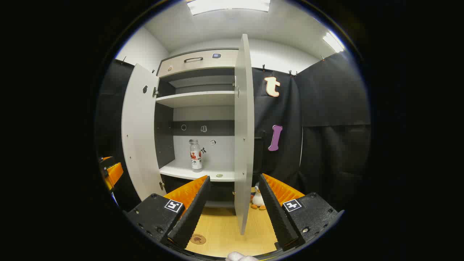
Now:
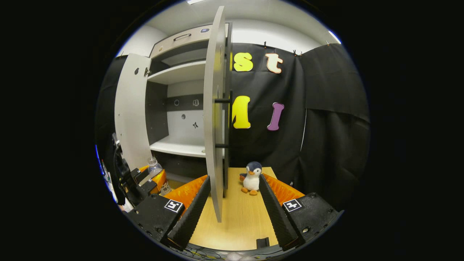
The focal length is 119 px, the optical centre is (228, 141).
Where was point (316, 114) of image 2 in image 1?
[312, 130]
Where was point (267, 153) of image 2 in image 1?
[269, 171]
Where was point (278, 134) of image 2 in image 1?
[278, 154]
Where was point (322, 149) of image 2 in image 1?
[321, 162]
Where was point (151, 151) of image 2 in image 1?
[161, 175]
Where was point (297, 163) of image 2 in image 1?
[298, 179]
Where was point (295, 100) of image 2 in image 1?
[292, 121]
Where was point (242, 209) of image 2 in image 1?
[257, 225]
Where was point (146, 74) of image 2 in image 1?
[155, 95]
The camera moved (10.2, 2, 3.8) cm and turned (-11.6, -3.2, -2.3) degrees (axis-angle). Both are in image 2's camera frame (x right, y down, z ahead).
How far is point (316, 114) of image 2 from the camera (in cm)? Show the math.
Match in image 1: (312, 130)
Lens distortion: too large to triangulate
Depth ≈ 96.2 cm
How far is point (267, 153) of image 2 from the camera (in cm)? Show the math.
Match in image 1: (269, 171)
Lens distortion: too large to triangulate
Depth ≈ 123.3 cm
